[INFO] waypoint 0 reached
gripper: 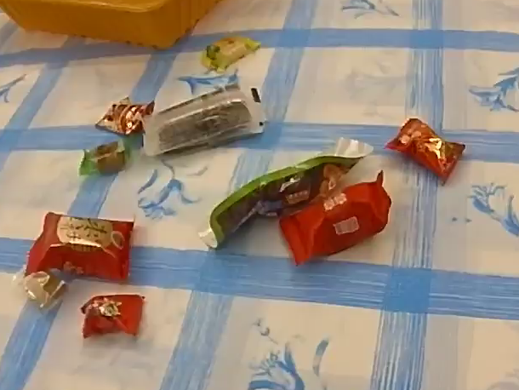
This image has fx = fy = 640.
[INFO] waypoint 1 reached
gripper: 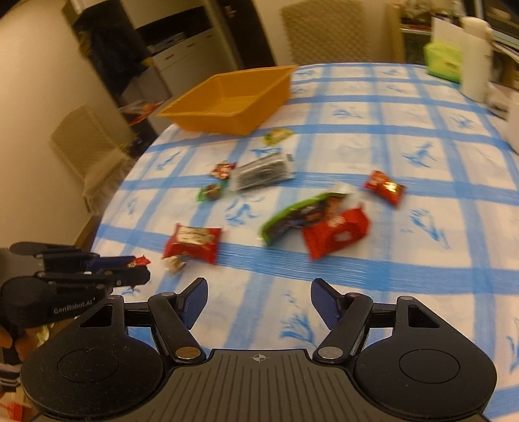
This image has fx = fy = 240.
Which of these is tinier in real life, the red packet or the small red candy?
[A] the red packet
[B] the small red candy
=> B
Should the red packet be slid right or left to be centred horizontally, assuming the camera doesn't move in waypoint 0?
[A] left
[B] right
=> A
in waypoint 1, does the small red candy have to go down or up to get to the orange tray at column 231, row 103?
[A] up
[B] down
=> A
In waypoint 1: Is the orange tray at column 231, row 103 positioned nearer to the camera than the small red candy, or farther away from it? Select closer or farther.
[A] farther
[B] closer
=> A
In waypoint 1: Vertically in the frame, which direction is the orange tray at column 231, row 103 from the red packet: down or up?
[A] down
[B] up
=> B
